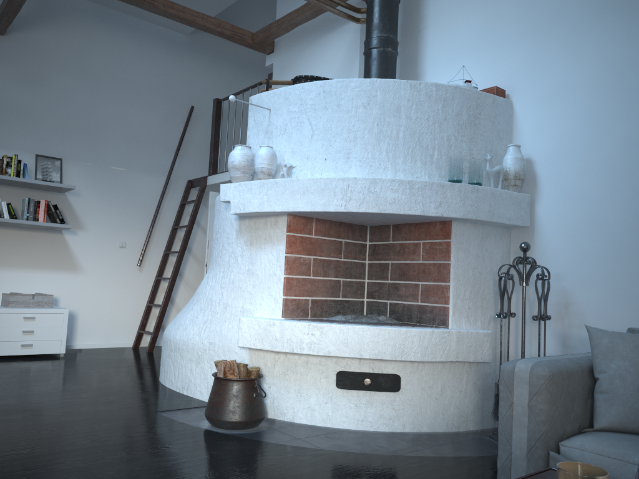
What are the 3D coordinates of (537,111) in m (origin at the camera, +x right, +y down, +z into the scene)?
(1.53, -0.90, 3.88)

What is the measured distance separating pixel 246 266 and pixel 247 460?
5.07 ft

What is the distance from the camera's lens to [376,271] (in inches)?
164

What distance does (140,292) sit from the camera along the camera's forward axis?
23.3 feet

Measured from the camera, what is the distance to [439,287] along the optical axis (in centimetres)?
371

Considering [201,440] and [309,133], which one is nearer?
[201,440]

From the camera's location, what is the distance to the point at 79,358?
581 centimetres

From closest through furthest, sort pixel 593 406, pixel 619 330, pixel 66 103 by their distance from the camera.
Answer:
pixel 593 406, pixel 619 330, pixel 66 103

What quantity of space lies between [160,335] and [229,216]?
3612mm

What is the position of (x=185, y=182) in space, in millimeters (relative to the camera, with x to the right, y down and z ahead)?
(-1835, -779, 7553)

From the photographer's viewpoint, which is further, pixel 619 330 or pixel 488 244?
pixel 488 244

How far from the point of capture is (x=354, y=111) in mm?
3730

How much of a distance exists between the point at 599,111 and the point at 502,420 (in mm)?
2188

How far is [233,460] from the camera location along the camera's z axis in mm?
2773

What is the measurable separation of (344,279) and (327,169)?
0.85m

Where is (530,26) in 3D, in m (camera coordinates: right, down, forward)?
(1.52, -1.54, 3.99)

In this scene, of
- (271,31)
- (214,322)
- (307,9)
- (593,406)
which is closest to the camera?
(593,406)

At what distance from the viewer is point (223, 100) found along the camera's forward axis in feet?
23.3

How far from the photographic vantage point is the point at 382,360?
3.54 meters

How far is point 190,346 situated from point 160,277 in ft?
9.68

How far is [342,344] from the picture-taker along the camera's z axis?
11.4ft

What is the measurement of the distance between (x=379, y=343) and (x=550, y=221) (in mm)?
1449
